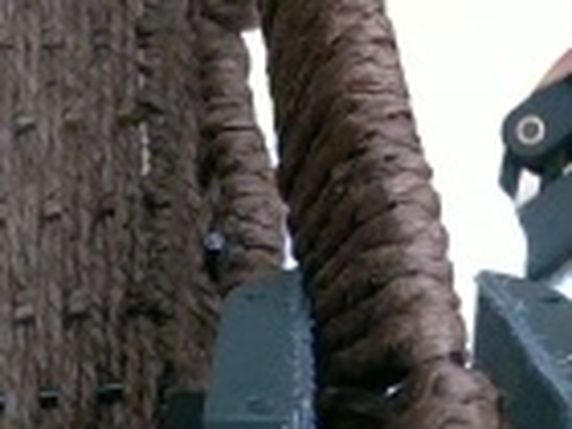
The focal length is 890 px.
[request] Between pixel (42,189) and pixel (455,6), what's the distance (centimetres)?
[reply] About 14.3 centimetres, straight-line.
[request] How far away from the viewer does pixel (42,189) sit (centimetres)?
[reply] Roughly 21.2 centimetres.
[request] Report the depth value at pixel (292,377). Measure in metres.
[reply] About 0.082 metres.
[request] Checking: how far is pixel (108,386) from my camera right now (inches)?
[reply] About 7.6 inches.
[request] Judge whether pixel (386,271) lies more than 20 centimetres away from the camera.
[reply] No.
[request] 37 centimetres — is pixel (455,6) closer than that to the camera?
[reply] Yes.
